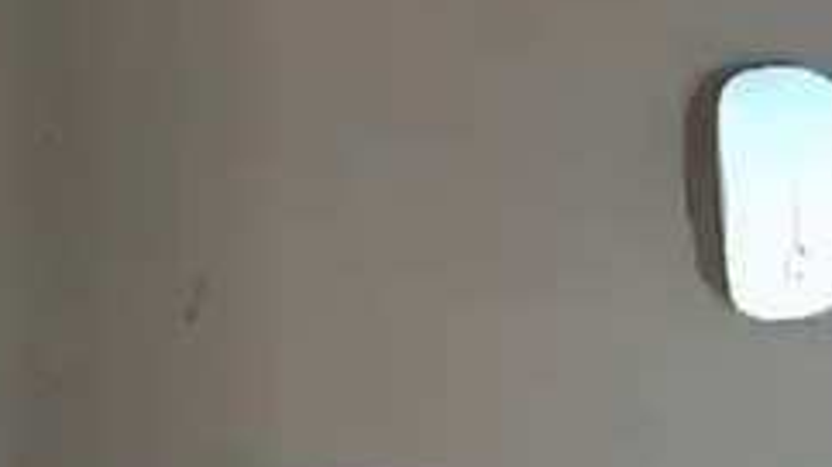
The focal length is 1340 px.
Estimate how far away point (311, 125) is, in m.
0.603
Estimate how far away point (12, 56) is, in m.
0.603
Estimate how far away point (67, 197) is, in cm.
60.4
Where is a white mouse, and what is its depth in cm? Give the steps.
Position in the image: (789, 187)
Edge pixels: (787, 66), (787, 321)
Apparent size = 321 - 66 = 255 px
Physical size ~ 11.3 cm
Distance from the camera = focal length * physical size / apparent size = 1340 * 11.3 / 255 = 59.4 cm
